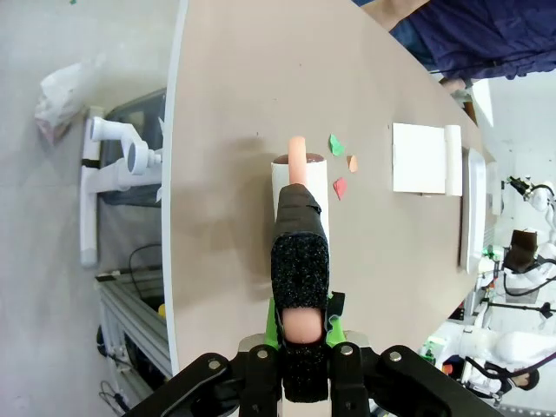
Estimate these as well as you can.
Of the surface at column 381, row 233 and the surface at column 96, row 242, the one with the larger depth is the surface at column 96, row 242.
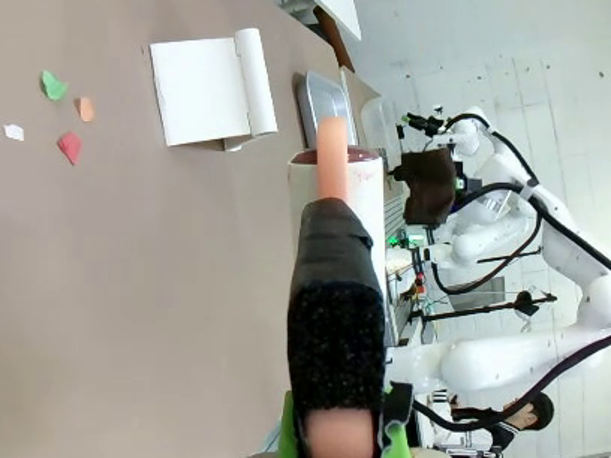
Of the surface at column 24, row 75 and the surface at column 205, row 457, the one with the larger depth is the surface at column 205, row 457.
